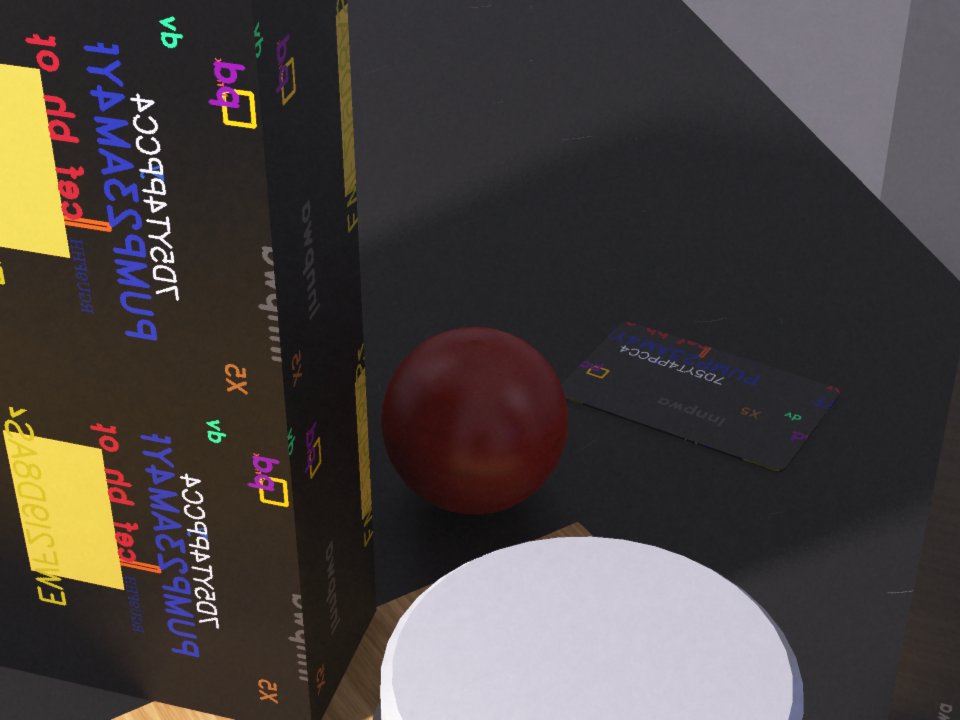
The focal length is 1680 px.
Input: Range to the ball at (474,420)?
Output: 49.7 centimeters
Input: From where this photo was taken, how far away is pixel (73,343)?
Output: 40.0 centimeters
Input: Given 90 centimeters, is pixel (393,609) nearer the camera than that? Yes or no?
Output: Yes
